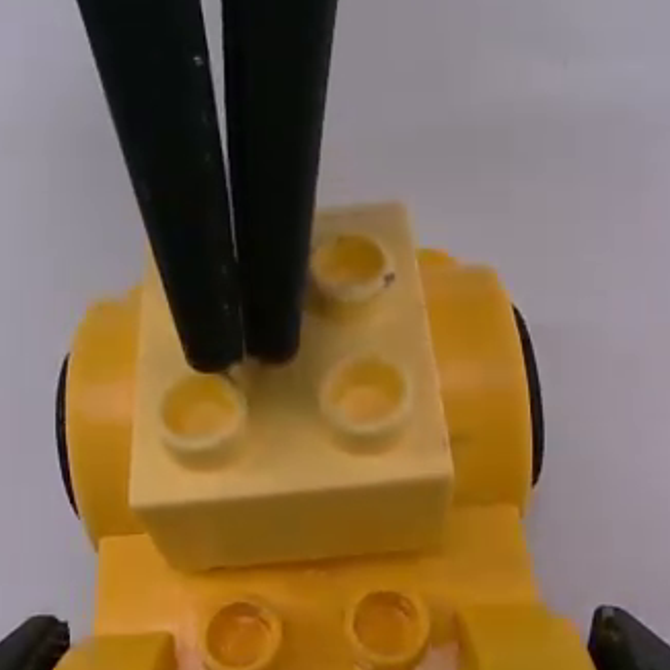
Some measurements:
As the gripper's camera sees it, which way, up or down, to aim at the small block at pixel 292,520?
[a] up [b] down

a

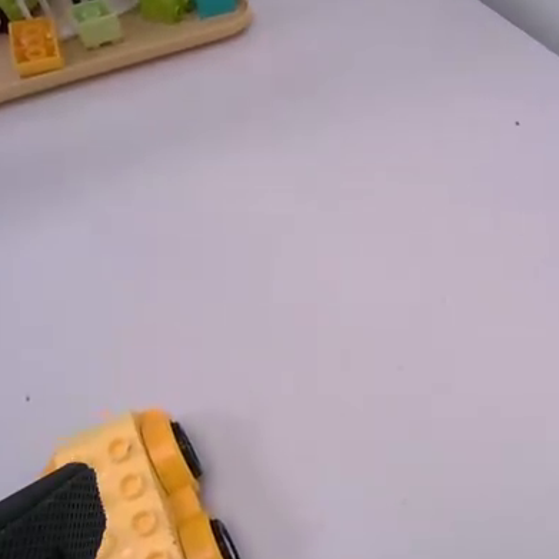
As the gripper's camera sees it, which way, up or down, to aim at the yellow car at pixel 129,526?
[a] up [b] down

b

